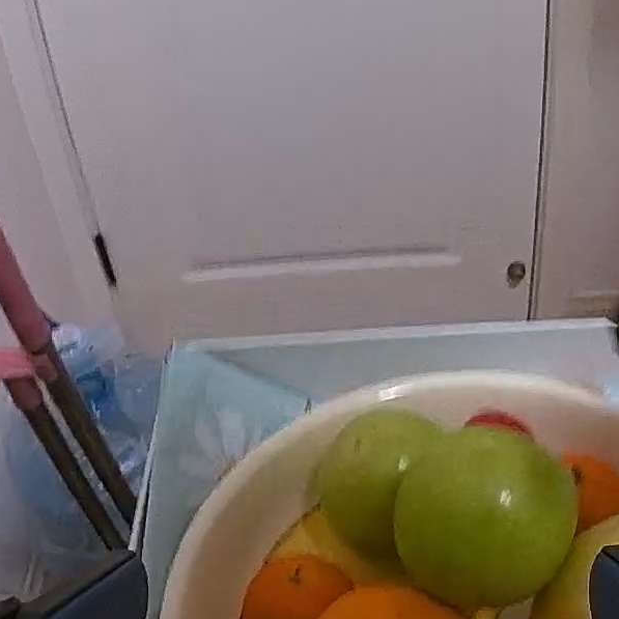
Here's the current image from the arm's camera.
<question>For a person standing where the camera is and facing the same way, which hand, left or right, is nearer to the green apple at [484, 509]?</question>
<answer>right</answer>
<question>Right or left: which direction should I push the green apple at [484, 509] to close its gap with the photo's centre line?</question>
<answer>left</answer>
